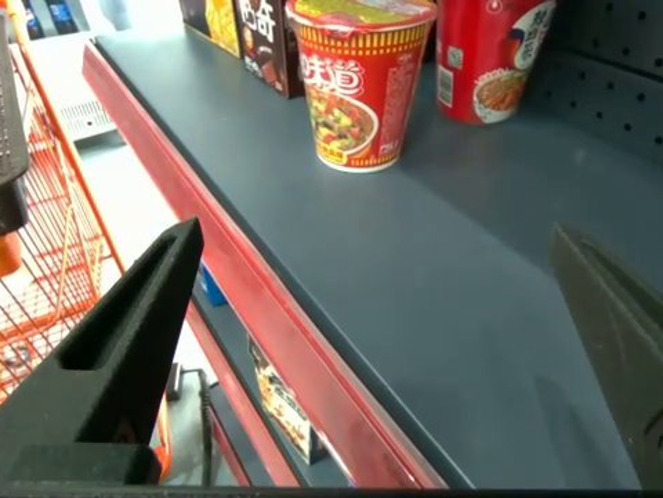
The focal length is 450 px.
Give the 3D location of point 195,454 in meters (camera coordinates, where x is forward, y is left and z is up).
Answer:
(1.072, 0.318, -0.482)

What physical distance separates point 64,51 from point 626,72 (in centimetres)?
185.1

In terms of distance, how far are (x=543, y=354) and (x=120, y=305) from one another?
23.3 cm

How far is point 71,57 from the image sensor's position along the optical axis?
166.2 cm

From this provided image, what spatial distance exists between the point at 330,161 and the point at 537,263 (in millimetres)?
182

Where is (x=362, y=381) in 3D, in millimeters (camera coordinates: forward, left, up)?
(249, -17, -73)

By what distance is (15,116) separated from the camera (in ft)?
1.812

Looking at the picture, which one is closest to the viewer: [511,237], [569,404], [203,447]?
[569,404]

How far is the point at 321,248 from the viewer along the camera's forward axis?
1.045 ft

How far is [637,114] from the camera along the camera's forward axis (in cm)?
36.5

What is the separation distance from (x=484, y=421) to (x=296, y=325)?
0.119 metres

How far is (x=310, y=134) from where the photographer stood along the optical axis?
423mm

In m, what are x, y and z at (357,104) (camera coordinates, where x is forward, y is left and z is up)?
(0.335, -0.019, 0.107)

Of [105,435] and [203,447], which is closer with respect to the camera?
[105,435]

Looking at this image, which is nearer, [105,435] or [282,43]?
[105,435]

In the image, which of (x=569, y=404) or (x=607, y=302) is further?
(x=569, y=404)

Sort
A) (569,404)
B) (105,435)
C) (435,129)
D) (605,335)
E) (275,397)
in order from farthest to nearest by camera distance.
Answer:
(275,397)
(435,129)
(569,404)
(605,335)
(105,435)

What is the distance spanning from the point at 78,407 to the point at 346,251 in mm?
251

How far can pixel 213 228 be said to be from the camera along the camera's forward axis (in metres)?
0.351

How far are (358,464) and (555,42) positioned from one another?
0.382m

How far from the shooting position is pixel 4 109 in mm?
565

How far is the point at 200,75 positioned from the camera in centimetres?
51.2

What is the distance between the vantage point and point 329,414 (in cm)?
26.9
